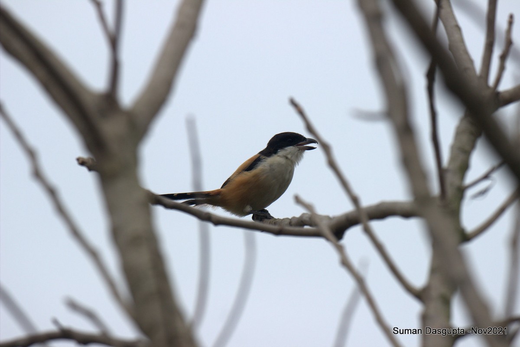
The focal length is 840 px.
From where this photo was taken, how far away is the bird?
Options: 64.5 cm | 97.9 cm | 148.7 cm
97.9 cm
How far is the spot at pixel 103,166 from where the picture was taken?
Options: 45.9 cm | 67.3 cm
45.9 cm
distance from camera to the spot at pixel 462,162?
Options: 62.2 cm | 37.5 cm | 22.6 cm
62.2 cm
Can you estimate how far the spot at pixel 103,166 is from the bird at 255,179?
Options: 52.7 cm | 27.1 cm | 13.9 cm
52.7 cm
What's the distance to the spot at pixel 87,126 from the camera position?
Options: 150.0 cm | 82.9 cm | 45.8 cm | 25.3 cm
45.8 cm
From the camera, how far is the spot at pixel 420,24?
Options: 20.2 cm | 9.4 cm | 43.5 cm
43.5 cm
Checking: how far is the spot at pixel 462,162 from the spot at pixel 420,24?
Options: 9.8 cm | 21.0 cm
21.0 cm
